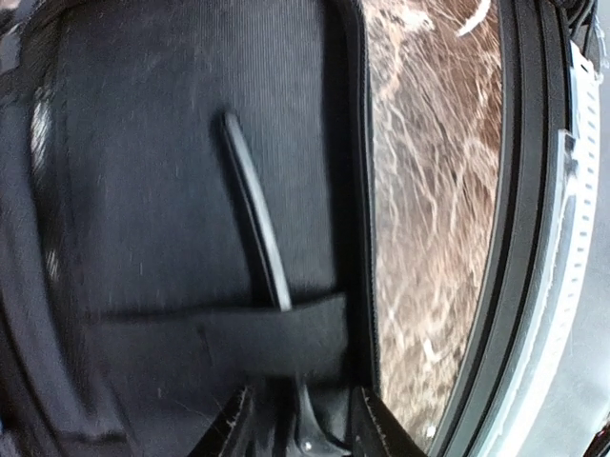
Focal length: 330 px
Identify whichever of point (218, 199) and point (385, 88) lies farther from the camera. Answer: point (385, 88)
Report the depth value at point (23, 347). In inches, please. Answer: 2.9
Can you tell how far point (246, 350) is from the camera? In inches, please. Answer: 3.7
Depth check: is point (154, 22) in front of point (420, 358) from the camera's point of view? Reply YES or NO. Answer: YES.
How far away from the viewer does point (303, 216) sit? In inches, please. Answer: 3.7
